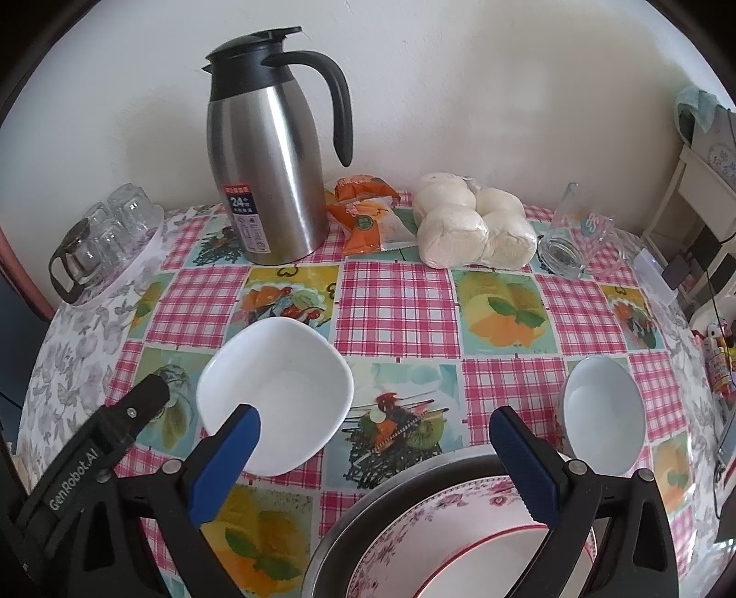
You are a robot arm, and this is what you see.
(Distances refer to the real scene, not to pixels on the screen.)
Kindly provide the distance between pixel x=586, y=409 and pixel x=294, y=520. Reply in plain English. From pixel x=586, y=409 to pixel x=294, y=520 it is 27.5 cm.
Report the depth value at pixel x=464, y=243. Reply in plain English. The picture puts pixel x=464, y=243 at a depth of 28.7 cm.
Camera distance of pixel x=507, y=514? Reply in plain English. In camera coordinates, pixel x=507, y=514 has a depth of 15.3 cm.
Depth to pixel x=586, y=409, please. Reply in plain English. Measured from the camera, pixel x=586, y=409 is 19.9 cm away.
